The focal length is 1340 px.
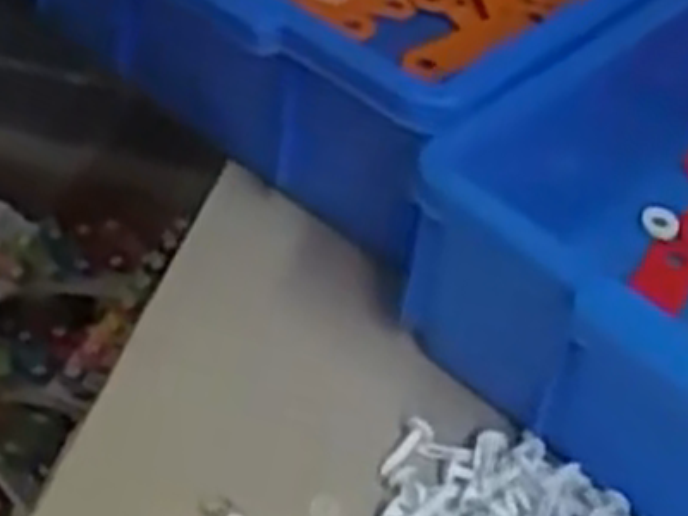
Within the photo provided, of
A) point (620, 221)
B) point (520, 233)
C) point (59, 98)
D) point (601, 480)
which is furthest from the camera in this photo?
point (59, 98)

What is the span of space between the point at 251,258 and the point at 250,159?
0.046m

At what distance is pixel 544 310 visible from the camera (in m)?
0.438

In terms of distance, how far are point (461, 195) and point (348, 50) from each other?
0.077 meters

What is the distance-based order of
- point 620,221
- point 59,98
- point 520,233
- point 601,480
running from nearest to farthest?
point 520,233
point 601,480
point 620,221
point 59,98

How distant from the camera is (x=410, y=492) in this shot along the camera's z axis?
0.467m

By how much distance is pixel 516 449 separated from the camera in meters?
0.482

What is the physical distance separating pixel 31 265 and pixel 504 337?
0.717 meters

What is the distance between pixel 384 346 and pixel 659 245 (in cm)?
13.8

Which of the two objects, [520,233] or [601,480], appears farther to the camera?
[601,480]

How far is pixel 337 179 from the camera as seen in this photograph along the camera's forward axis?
0.541 m

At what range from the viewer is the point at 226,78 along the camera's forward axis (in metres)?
0.538

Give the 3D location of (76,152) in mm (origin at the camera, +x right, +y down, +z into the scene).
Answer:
(-229, -91, 1161)

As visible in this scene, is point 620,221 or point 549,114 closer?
point 549,114

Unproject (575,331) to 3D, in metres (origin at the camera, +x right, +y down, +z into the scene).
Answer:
(0.072, 0.023, 0.421)

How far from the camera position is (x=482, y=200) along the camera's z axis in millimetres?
437

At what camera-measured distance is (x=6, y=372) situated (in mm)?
1056

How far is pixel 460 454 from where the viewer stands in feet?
1.577

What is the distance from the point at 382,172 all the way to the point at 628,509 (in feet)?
0.496

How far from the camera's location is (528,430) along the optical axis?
0.491 m

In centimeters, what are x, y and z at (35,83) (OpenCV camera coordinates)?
(-25.9, -14.7, 112.9)

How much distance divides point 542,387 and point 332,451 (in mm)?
77

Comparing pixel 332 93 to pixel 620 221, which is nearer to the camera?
pixel 332 93
